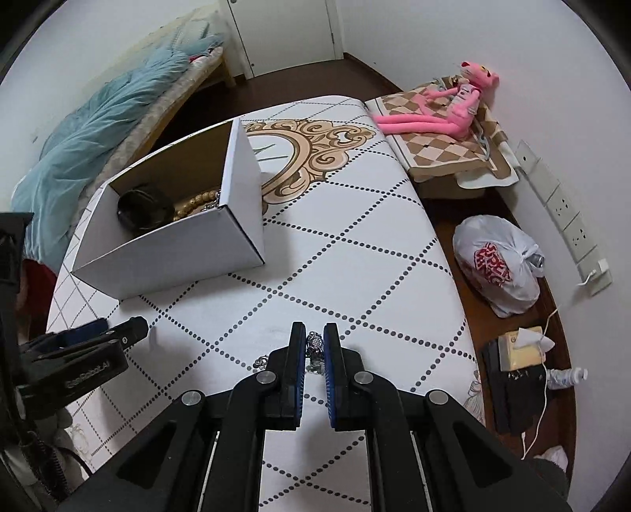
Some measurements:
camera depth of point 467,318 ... 53.4 cm
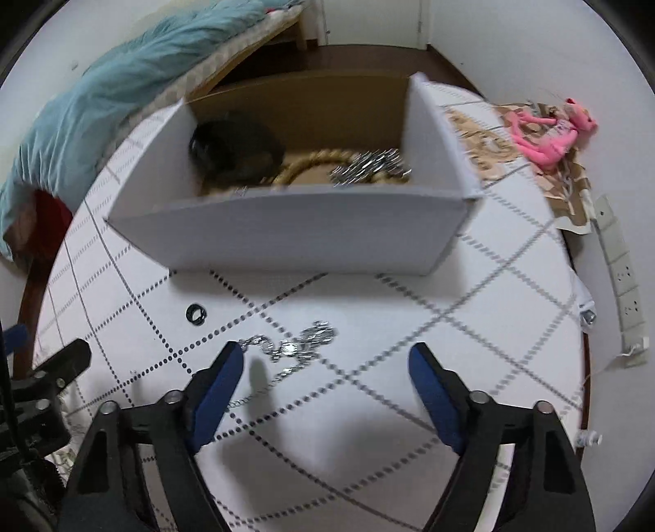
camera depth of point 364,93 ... 14.2 cm
